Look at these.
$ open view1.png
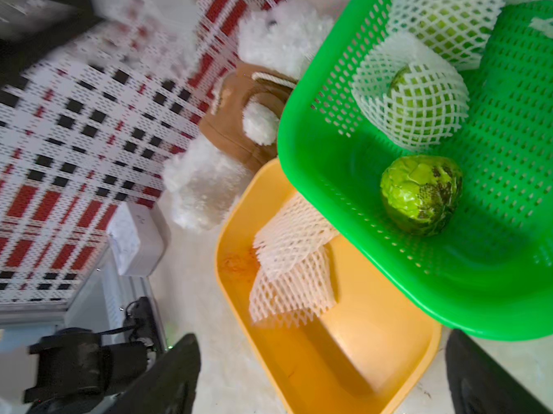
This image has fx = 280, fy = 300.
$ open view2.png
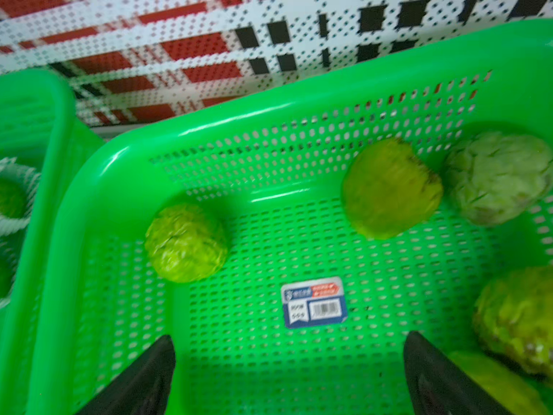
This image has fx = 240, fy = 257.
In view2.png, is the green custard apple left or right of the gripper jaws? Right
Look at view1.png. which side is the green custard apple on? Right
